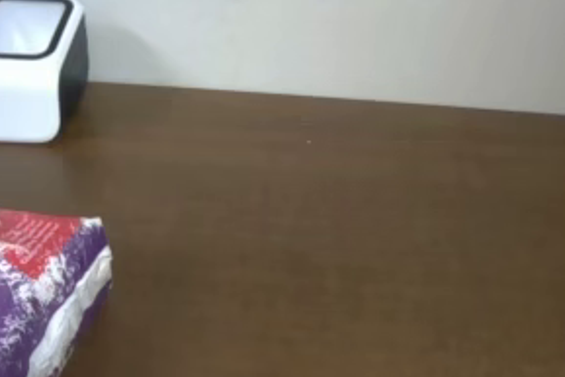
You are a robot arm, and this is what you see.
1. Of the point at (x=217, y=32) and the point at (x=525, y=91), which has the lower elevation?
The point at (x=525, y=91) is lower.
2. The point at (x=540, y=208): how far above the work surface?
Its height is 0.0 centimeters.
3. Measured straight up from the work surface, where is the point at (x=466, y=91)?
Its height is 1.7 centimeters.
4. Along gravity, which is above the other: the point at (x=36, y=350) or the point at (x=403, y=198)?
The point at (x=36, y=350) is higher.
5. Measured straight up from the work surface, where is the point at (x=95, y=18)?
Its height is 6.4 centimeters.
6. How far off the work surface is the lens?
It's 24.5 centimeters up.
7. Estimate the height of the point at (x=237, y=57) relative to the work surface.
It's 3.5 centimeters up.
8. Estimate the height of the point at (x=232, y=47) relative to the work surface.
Its height is 4.4 centimeters.
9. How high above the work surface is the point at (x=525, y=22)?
Its height is 8.9 centimeters.
